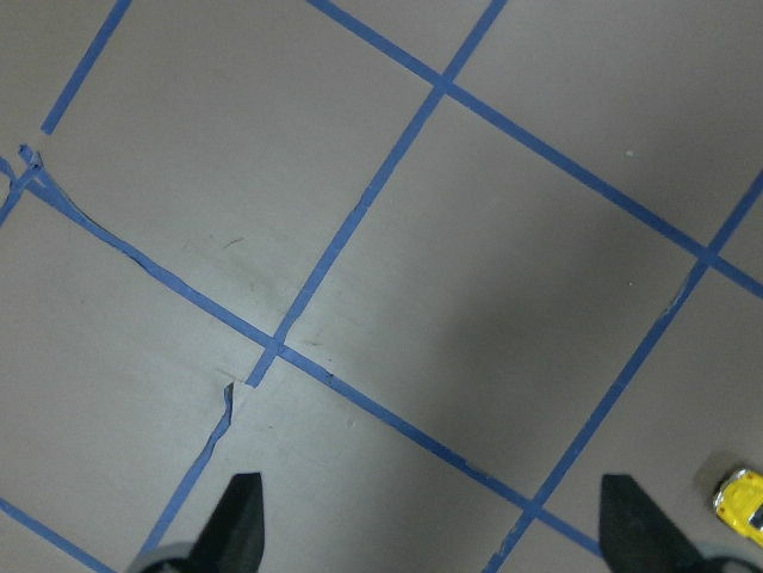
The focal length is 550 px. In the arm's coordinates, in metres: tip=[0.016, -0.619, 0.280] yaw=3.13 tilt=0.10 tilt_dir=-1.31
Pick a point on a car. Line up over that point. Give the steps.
Car: pixel (737, 500)
Spot straight below the gripper: (412, 354)
Error right in the image ≈ 0.240 m
Error up in the image ≈ -0.110 m
Image right, in the arm's axes = (cos(yaw), sin(yaw)) = (cos(3.13), sin(3.13)) = (-1.000, 0.012)
Image up, in the arm's axes = (-sin(yaw), cos(yaw)) = (-0.012, -1.000)
Move = error right × image right + error up × image up = 0.240 × (-1.000, 0.012) + (-0.110) × (-0.012, -1.000) = (-0.239, 0.113) m
Target = tip + move = (0.016, -0.619) + (-0.239, 0.113) = (-0.223, -0.506) m
Distance to move = √((-0.239)² + 0.113²) = 0.264 m
Lined up before the move (within 0.02 m)? 0.264 ≥ 0.02, so no
